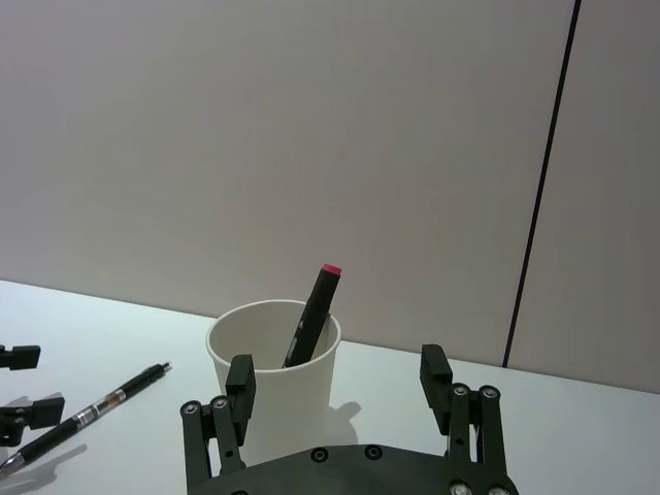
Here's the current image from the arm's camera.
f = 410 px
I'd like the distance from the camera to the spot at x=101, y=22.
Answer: 15.8 inches.
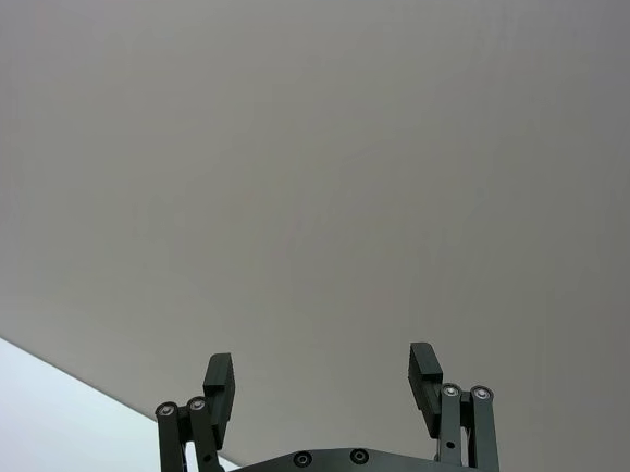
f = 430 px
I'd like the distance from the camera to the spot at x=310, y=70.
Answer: 11.5 inches.
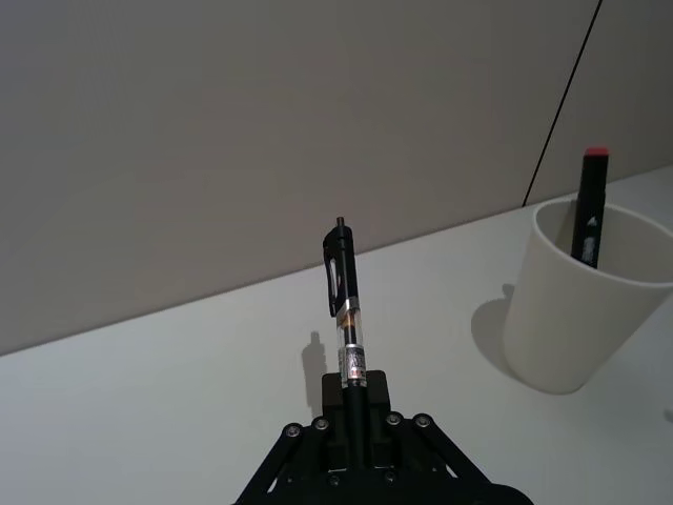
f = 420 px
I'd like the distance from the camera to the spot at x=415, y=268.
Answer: 15.1 inches.
